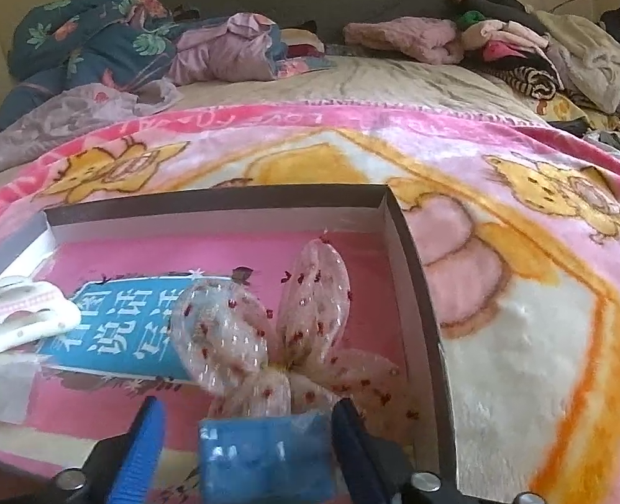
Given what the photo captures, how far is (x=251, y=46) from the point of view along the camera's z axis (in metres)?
1.032

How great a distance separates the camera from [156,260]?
0.874 feet

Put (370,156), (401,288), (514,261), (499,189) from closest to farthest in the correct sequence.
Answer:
1. (401,288)
2. (514,261)
3. (499,189)
4. (370,156)

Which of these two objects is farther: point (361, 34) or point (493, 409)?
point (361, 34)

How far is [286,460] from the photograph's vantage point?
10.8cm

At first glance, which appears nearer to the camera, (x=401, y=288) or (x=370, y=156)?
(x=401, y=288)

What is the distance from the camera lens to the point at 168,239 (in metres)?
0.291

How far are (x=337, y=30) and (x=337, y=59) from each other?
1.315 ft

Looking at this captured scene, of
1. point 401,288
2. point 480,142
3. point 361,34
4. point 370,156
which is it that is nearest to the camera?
point 401,288

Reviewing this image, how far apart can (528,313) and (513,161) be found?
309 millimetres

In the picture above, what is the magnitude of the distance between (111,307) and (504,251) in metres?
0.282

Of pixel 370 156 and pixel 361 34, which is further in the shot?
pixel 361 34

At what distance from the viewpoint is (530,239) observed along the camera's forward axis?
0.926 ft

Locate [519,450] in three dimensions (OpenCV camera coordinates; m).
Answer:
(0.100, 0.083, 0.138)

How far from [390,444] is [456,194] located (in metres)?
0.304

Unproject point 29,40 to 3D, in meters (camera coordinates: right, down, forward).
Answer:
(-0.922, -0.814, 0.929)

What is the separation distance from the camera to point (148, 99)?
34.79 inches

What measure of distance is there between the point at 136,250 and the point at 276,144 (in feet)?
0.813

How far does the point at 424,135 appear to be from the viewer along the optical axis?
1.673ft

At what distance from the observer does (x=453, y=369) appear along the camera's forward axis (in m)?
0.182

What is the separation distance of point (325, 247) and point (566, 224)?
27.8 centimetres

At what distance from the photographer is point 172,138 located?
21.09 inches

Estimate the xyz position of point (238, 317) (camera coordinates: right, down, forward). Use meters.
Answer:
(-0.029, 0.027, 0.153)
